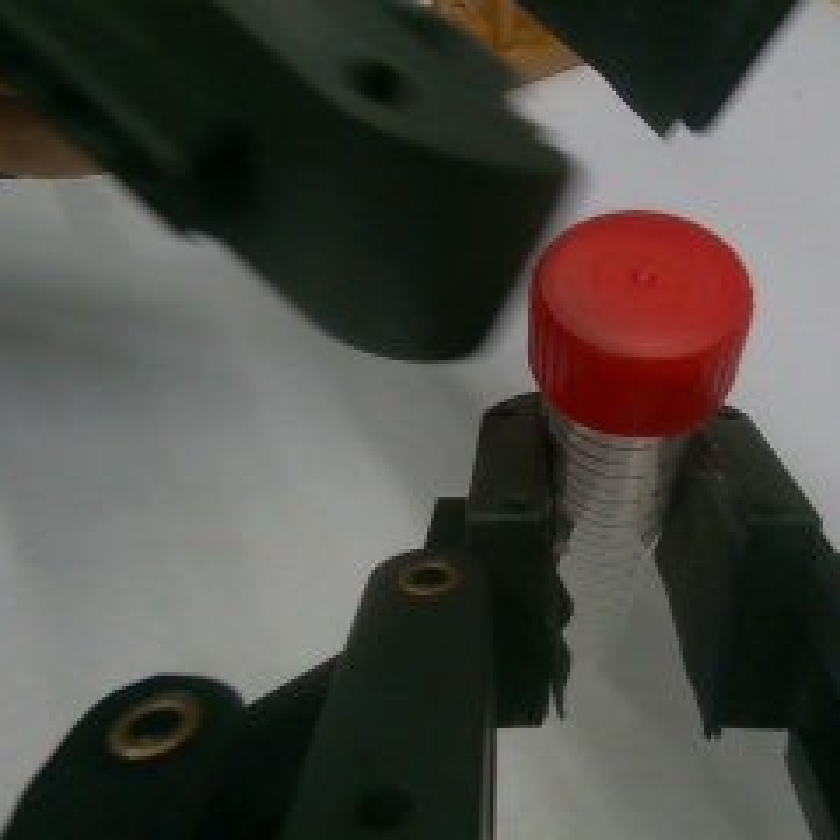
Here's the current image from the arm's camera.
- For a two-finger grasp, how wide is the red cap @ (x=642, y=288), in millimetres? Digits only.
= 18
